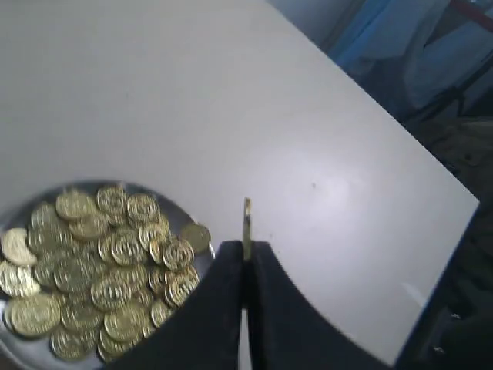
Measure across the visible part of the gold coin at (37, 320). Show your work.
True size: about 3.2 cm
Opposite edges: (29, 296), (42, 334)
Size in the image = sqrt((42 - 29)^2 + (334 - 296)^2) = 40 px
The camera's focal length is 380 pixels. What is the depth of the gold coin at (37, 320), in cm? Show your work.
Distance from the camera = focal length * true size / size in the image = 380 * 3.2 / 40 = 30.4 cm
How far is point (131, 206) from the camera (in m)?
0.403
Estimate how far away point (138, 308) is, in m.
0.347
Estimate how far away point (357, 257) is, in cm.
55.0
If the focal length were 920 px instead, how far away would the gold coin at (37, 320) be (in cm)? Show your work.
Distance from the camera = focal length * true size / size in the image = 920 * 3.2 / 40 = 73.6 cm
